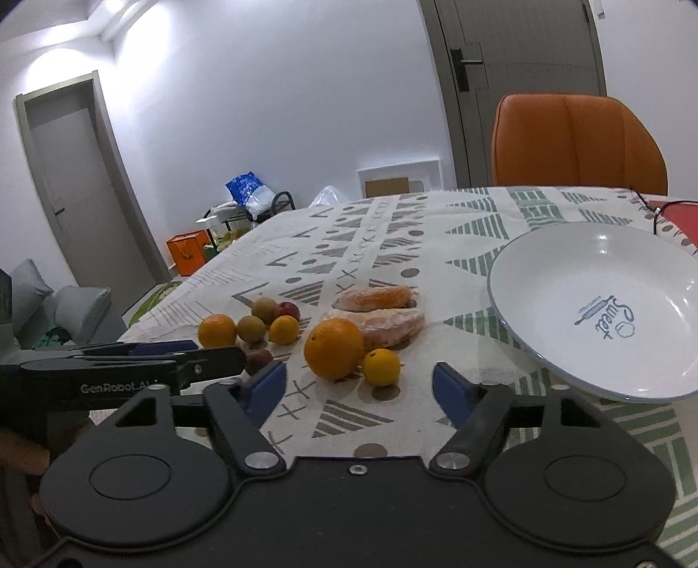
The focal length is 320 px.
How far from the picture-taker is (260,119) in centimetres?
171.0

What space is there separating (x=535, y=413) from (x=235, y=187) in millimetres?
1986

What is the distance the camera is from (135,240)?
7.498ft

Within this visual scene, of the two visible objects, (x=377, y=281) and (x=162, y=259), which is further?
(x=162, y=259)

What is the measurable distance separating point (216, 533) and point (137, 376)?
0.106 metres

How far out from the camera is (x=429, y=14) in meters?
1.134

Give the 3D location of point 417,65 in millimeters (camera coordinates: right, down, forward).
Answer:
(289, -1097, 1315)

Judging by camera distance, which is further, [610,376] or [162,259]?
[162,259]

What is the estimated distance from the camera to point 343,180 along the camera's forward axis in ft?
5.873

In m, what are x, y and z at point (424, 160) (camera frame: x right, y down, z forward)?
(0.345, -0.667, 1.590)

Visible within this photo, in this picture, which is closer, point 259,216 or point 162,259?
point 259,216

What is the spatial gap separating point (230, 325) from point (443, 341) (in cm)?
18.2

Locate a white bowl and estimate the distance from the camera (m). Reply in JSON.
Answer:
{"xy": [567, 289], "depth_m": 0.228}

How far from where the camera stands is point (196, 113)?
1.778m

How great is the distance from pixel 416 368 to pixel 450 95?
157.4cm

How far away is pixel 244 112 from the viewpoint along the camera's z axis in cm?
170.5

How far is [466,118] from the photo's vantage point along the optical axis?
1.397 m

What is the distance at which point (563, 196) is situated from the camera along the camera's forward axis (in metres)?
0.393
